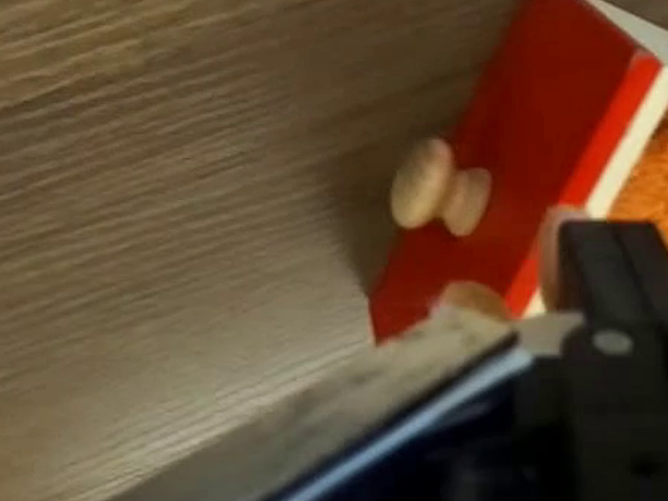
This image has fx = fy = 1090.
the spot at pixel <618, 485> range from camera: 93 mm
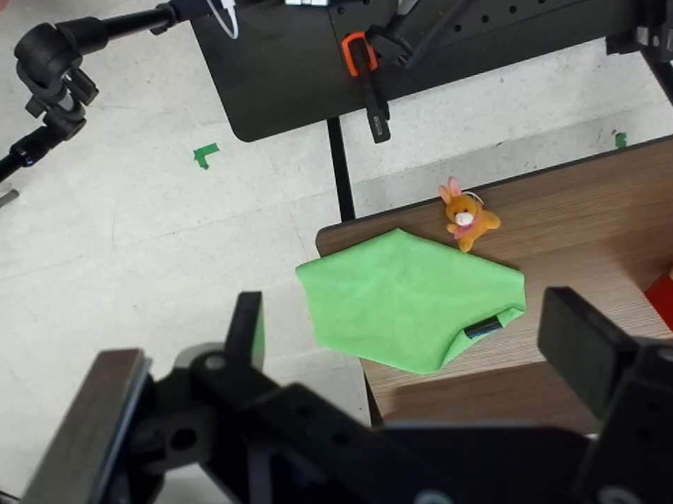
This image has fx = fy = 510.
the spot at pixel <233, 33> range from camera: 656 mm
